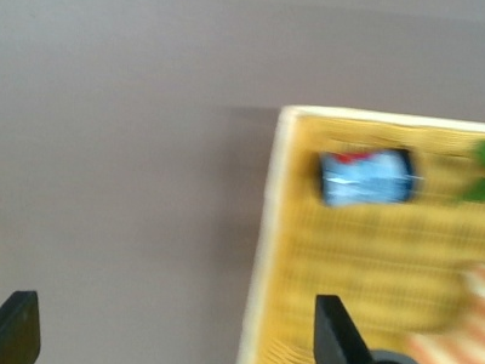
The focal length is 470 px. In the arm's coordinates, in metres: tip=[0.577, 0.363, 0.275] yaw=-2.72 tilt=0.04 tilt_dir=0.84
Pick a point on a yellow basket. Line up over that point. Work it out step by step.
Yellow basket: at (392, 259)
Spot straight below the gripper: (209, 156)
Offset right in the picture ~ 0.177 m
Offset up in the picture ~ -0.100 m
Picture right, in the arm's axes = (cos(yaw), sin(yaw)) = (cos(-2.72), sin(-2.72)) = (-0.912, -0.409)
Picture up, in the arm's axes = (-sin(yaw), cos(yaw)) = (0.409, -0.912)
Move = offset right * picture right + offset up * picture up = 0.177 * (-0.912, -0.409) + (-0.100) * (0.409, -0.912) = (-0.202, 0.019) m
Goal = tip + move = (0.577, 0.363) + (-0.202, 0.019) = (0.375, 0.382) m
Distance to move = sqrt((-0.202)**2 + 0.019**2) = 0.203 m
Lined up to begin with (within 0.02 m)? 0.203 >= 0.02, so no
